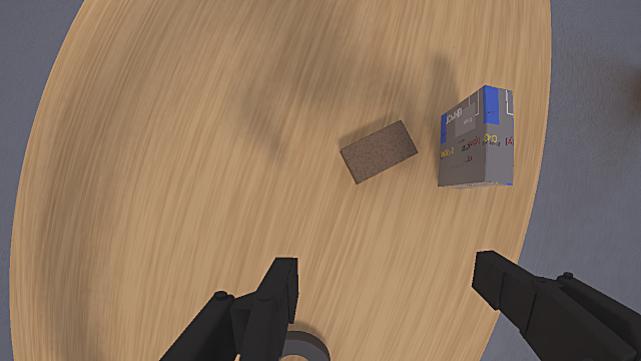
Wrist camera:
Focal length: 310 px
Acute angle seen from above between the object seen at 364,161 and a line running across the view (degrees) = 27°
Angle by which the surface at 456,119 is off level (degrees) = 90°
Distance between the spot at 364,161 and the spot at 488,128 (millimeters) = 101 mm
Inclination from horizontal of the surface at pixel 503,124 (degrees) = 0°
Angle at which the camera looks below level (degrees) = 87°
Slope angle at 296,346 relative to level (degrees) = 0°
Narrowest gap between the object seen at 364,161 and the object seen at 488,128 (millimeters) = 25 mm
